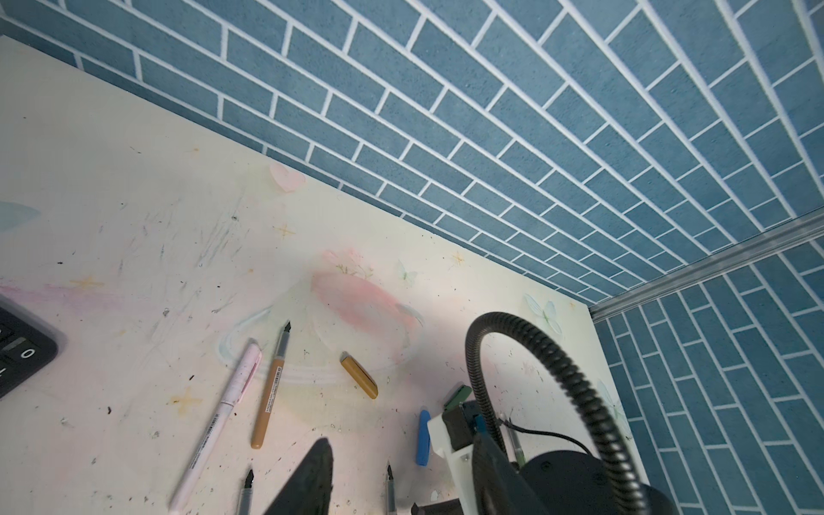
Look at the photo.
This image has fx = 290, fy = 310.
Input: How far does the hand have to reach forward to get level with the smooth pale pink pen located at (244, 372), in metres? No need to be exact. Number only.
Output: 0.16
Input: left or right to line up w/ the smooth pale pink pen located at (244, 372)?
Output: left
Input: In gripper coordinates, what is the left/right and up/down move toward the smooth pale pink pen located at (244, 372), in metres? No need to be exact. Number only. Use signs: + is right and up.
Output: (-0.15, -0.12)
